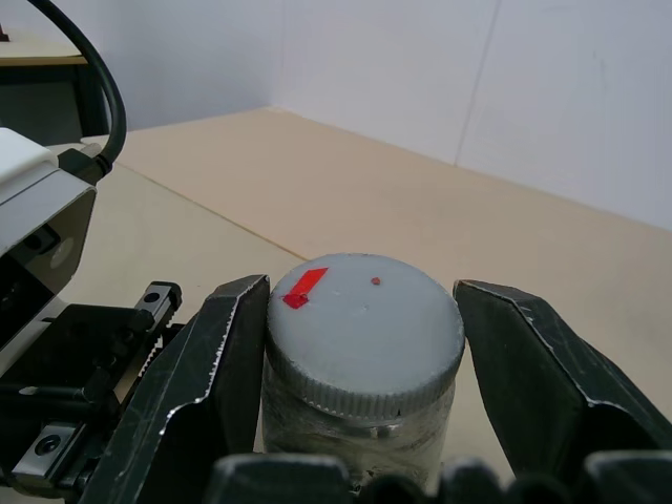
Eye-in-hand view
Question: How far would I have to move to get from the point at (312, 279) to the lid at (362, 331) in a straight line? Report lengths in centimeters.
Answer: around 2 centimetres

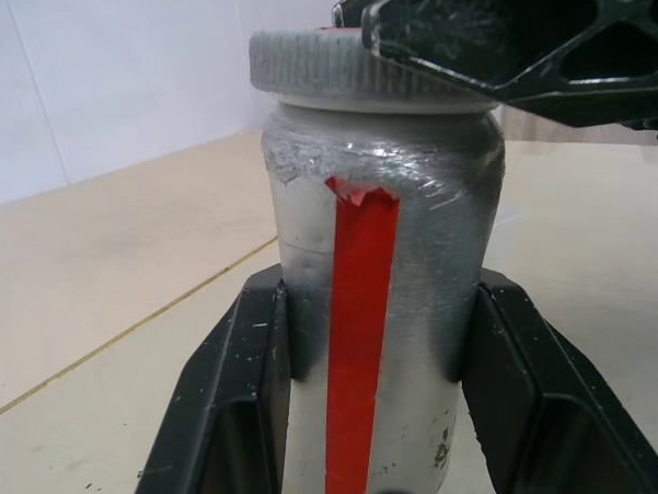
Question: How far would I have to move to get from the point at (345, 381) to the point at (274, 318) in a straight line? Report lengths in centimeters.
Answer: around 2 centimetres

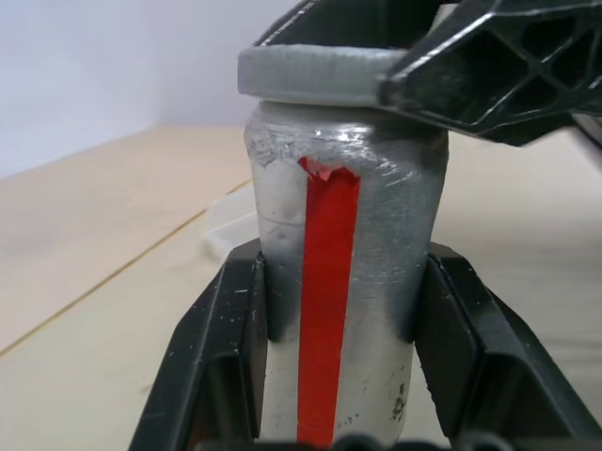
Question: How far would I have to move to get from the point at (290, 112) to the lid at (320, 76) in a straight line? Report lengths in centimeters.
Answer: around 1 centimetre

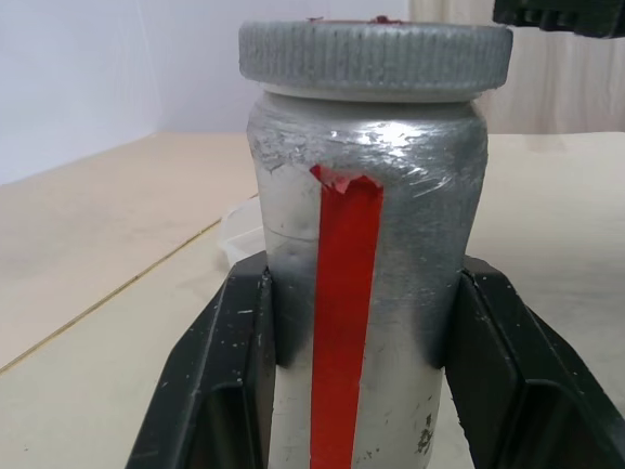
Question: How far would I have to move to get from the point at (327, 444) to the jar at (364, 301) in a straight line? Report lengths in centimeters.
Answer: around 3 centimetres

